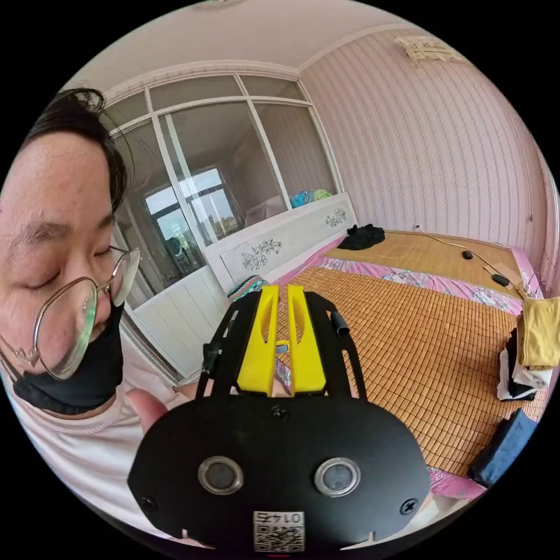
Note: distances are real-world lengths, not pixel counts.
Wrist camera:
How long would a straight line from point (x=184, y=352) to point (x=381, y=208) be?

2.86 metres

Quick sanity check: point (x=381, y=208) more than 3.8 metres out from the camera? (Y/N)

N

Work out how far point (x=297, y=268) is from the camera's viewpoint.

1.70 metres

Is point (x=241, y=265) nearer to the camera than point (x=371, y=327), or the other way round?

Point (x=371, y=327)

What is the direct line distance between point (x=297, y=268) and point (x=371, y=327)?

1.05 metres

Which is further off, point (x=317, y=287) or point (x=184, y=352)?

Point (x=184, y=352)

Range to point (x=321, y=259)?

1.68 metres

